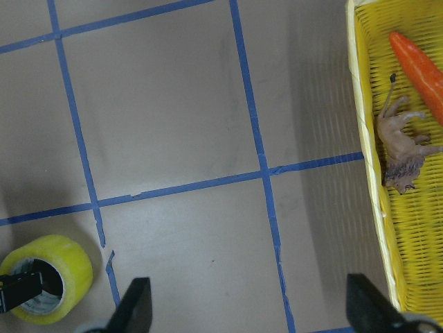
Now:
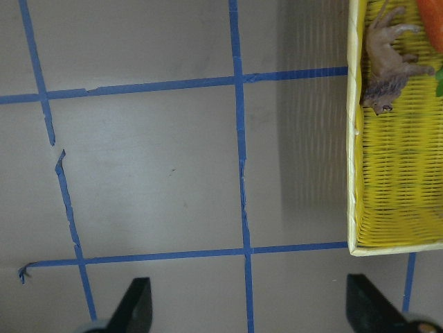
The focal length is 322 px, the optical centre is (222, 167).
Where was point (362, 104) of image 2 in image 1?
[384, 185]
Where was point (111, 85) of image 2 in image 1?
[153, 190]
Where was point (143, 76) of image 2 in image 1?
[180, 179]
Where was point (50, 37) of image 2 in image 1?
[100, 155]
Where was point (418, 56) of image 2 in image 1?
[430, 135]
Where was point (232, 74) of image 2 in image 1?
[259, 169]
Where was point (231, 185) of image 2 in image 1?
[269, 271]
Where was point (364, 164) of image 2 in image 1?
[398, 241]
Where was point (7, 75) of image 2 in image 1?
[65, 190]
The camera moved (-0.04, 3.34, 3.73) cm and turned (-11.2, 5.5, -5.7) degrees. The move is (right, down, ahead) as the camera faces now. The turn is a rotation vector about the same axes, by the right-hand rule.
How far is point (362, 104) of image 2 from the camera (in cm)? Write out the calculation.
Same point in image 1: (384, 185)
Lens distortion: small
Corrected for the turn = (384, 185) rotated by (11.2, -5.5, 5.7) degrees = (348, 136)
Disparity in y = 136 - 104 = 32 px
Pixels from centre = 136 - 167 = -31 px
Depth = (focal length * move down - pixels from centre * move ahead) / disparity = (322 * 3.34 - (-31) * 3.73) / 32 = (1075.48 - (-115.63)) / 32 = 1191.11 / 32 = 37.2 cm
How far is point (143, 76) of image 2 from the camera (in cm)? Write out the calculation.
Same point in image 1: (180, 179)
Lens distortion: small
Corrected for the turn = (180, 179) rotated by (11.2, -5.5, 5.7) degrees = (149, 109)
Disparity in y = 109 - 76 = 33 px
Pixels from centre = 109 - 167 = -58 px
Depth = (focal length * move down - pixels from centre * move ahead) / disparity = (322 * 3.34 - (-58) * 3.73) / 33 = (1075.48 - (-216.34)) / 33 = 1291.82 / 33 = 39.1 cm
